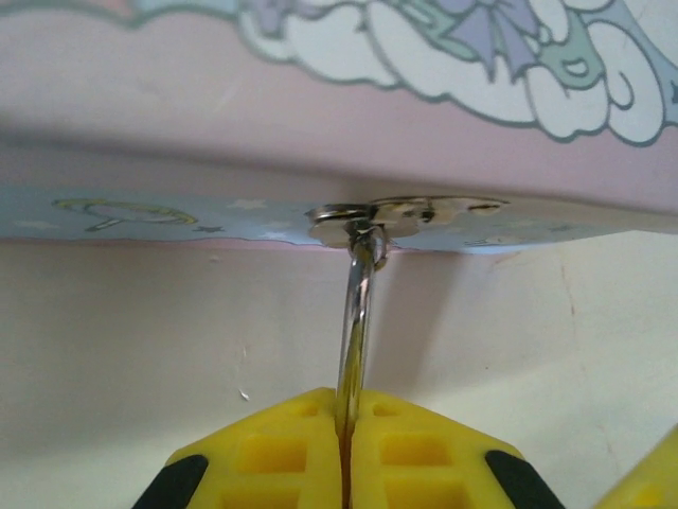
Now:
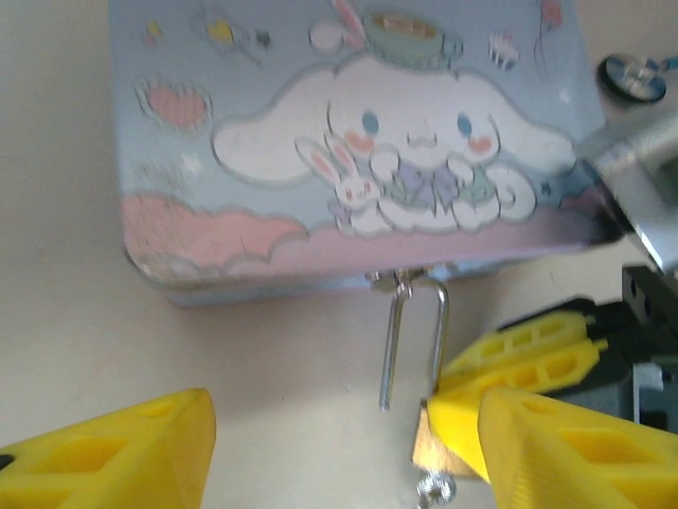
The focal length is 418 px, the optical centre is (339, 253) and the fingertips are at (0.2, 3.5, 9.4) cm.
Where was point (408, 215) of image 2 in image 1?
[435, 60]
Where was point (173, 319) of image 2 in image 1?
out of view
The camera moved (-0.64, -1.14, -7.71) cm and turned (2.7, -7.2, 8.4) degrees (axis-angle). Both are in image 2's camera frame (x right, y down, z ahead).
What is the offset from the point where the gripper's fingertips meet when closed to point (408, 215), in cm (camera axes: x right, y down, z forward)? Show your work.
Match in image 1: (435, 60)
Lens distortion: small
With the camera's turn undone = (435, 60) rotated by (-2.7, 7.2, -8.4) degrees = (461, 62)
Parallax in y = 62 − 215 = -153 px
Pixels from centre = 62 − 253 = -191 px
Depth = (focal length × move down − pixels from centre × move ahead) ÷ parallax = (418 × (-1.14) − (-191) × (-7.71)) ÷ (-153) = (-476.52 − 1472.61) ÷ (-153) = -1949.13 ÷ (-153) = 12.7 cm
Right of the camera = (x − centre x) × depth ÷ focal length = (408 − 339) × 12.7 ÷ 418 = 2.1 cm
Down from the camera = (y − centre y) × depth ÷ focal length = (215 − 253) × 12.7 ÷ 418 = -1.2 cm
Offset = (right, down, depth) − fingertips = (2.1, -1.2, 12.7) − (0.2, 3.5, 9.4) = (1.9, -4.7, 3.3) cm
Between the fingers? no
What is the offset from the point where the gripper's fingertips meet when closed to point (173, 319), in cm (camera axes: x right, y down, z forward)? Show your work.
Match in image 1: out of view, so can't triangulate
Depth by eye ≈ 16.9 cm
Right of the camera = (x − centre x) × depth ÷ focal length = (173 − 339) × 16.9 ÷ 418 = -6.7 cm
Down from the camera = (y − centre y) × depth ÷ focal length = (319 − 253) × 16.9 ÷ 418 = 2.7 cm
Offset = (right, down, depth) − fingertips = (-6.7, 2.7, 16.9) − (0.2, 3.5, 9.4) = (-6.9, -0.8, 7.5) cm
Between the fingers? no
